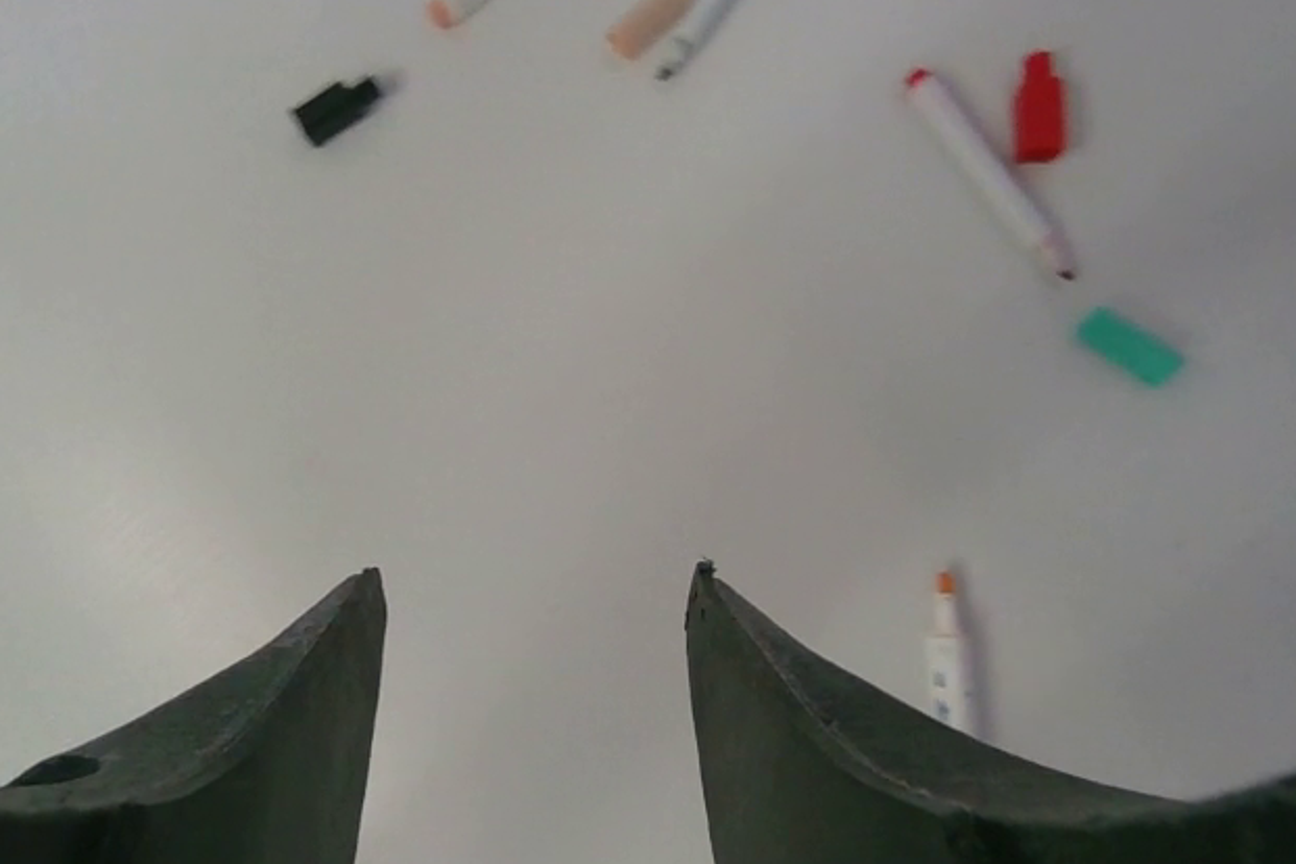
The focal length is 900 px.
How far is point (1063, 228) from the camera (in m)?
0.292
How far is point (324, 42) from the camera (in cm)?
34.8
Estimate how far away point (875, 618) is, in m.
0.291
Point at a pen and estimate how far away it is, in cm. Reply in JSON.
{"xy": [1027, 220], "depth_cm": 28.8}
